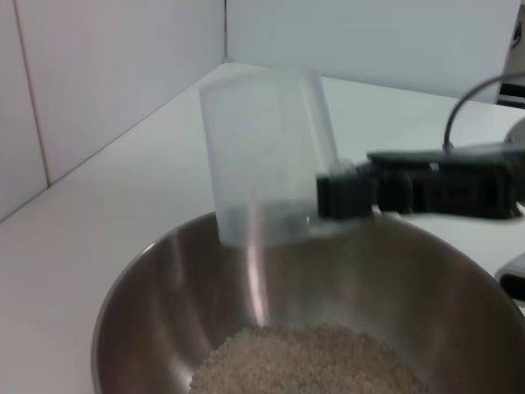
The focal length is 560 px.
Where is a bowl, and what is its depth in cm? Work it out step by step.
Location: (146, 293)
Edge pixels: (103, 303), (514, 303)
Size in the image = 514 − 103 = 411 px
Real size ≈ 22.1 cm
Depth = focal length × real size ÷ size in the image = 560 × 22.1 ÷ 411 = 30.1 cm
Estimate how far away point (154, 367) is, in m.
0.32
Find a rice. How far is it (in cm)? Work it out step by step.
Location: (307, 361)
Edge pixels: (206, 360), (398, 360)
Size in the image = 398 − 206 = 192 px
Real size ≈ 12.4 cm
Depth = focal length × real size ÷ size in the image = 560 × 12.4 ÷ 192 = 36.2 cm
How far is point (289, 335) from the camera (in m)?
0.39
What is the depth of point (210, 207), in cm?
52.2
